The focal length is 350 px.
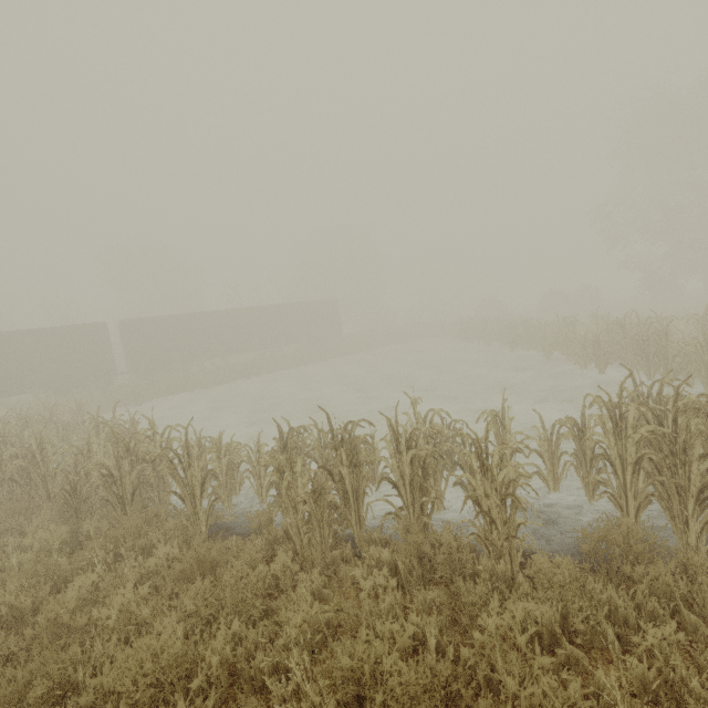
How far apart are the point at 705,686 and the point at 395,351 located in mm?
29965

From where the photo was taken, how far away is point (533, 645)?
10.3ft

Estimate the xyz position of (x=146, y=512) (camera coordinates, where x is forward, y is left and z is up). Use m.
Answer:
(6.56, 3.85, -2.94)

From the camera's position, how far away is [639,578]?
3.39 metres

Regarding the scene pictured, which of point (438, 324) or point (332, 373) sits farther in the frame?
point (438, 324)

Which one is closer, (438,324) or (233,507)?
(233,507)

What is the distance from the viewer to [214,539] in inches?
231

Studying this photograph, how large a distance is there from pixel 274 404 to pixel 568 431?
15.2m

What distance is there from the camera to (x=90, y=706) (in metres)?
3.00

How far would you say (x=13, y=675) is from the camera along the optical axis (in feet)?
11.3

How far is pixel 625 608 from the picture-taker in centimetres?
327

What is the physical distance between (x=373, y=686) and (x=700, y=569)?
3147 millimetres

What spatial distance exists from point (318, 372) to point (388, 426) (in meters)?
22.4

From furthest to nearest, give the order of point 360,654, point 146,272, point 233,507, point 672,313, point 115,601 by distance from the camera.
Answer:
1. point 146,272
2. point 672,313
3. point 233,507
4. point 115,601
5. point 360,654

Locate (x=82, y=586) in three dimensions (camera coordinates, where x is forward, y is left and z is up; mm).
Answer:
(4422, 3392, -2909)

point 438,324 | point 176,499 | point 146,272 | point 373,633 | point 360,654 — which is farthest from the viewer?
point 146,272

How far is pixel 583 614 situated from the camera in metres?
3.18

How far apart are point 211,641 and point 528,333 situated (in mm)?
19906

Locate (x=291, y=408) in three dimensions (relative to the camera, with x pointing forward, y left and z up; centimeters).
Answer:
(1692, 299, -262)

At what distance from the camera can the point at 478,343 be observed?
87.3ft

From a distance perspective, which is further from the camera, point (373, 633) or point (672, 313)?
point (672, 313)
